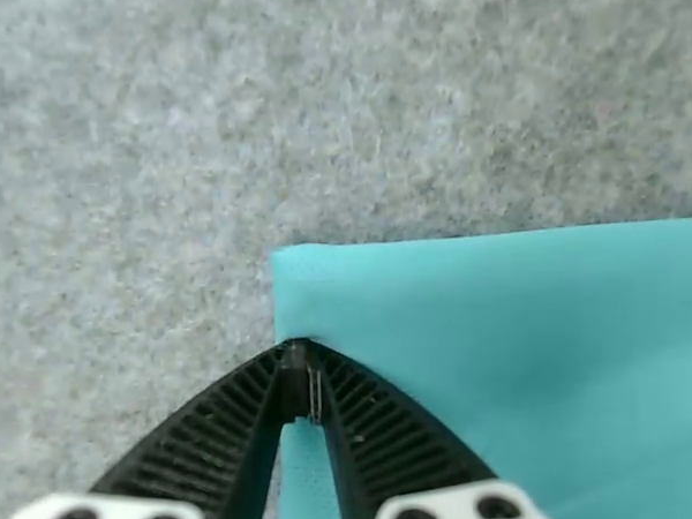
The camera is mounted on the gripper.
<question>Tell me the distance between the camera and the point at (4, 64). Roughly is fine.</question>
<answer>roughly 105 mm</answer>
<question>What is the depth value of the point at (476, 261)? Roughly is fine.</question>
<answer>roughly 113 mm</answer>
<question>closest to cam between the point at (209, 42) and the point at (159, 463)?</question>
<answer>the point at (159, 463)</answer>
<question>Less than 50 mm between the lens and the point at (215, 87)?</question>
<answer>no</answer>
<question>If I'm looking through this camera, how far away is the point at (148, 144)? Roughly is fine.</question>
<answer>roughly 110 mm</answer>
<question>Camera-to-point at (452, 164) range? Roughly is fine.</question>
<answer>roughly 113 mm</answer>
